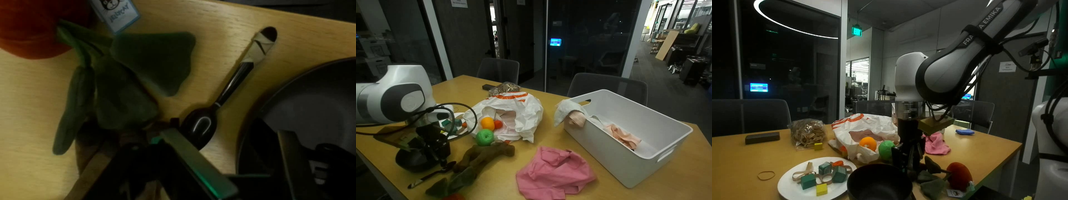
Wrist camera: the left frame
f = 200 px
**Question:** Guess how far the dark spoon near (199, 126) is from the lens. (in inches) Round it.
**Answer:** 8 inches

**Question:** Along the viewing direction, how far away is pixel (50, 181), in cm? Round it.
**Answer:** 25 centimetres

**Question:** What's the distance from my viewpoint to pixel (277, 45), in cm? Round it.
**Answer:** 20 centimetres

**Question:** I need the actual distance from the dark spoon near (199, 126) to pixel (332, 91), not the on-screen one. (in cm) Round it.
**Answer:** 13 centimetres

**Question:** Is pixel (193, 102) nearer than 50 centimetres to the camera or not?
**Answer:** yes

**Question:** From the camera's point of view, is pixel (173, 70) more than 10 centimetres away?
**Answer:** yes

